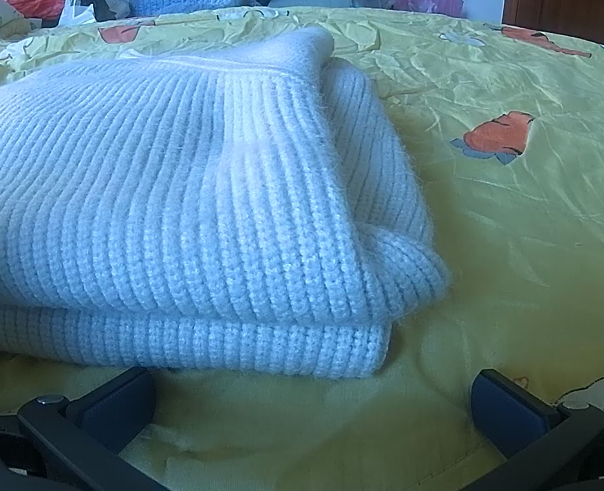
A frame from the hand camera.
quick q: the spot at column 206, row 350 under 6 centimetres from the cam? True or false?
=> false
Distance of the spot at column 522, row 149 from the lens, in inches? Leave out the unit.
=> 10.8
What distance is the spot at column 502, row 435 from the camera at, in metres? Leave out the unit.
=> 0.103
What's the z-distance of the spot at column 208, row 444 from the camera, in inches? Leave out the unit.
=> 4.9
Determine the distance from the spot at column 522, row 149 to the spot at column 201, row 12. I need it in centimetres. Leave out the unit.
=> 57.1
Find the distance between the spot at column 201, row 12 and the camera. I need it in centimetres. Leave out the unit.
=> 66.7
